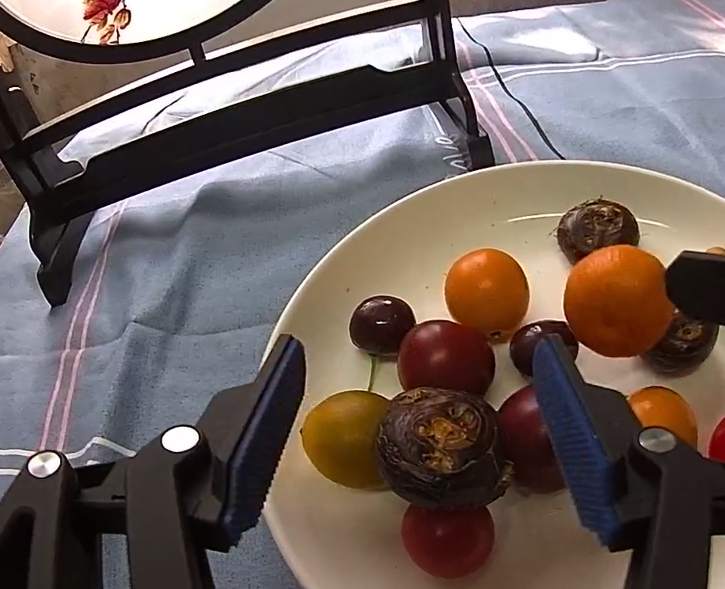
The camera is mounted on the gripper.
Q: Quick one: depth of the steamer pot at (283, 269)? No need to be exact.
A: I don't see a steamer pot.
Q: big orange visible? True or false?
A: True
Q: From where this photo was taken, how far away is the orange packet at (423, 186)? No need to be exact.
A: I don't see the orange packet anywhere in the frame.
